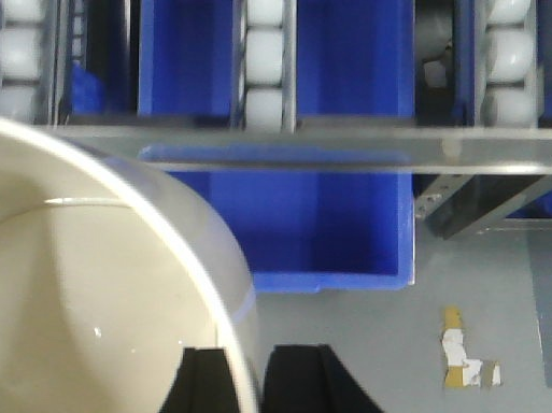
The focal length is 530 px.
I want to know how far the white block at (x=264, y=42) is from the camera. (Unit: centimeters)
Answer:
Depth: 32.1 centimeters.
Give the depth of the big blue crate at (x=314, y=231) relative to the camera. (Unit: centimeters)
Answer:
Close to 81.2 centimeters.
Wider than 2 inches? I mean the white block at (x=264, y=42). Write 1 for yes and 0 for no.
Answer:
0
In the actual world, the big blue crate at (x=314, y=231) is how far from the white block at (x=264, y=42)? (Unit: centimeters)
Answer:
Approximately 51.0 centimeters.
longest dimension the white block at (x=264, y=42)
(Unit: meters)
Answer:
Probably 0.033 meters.
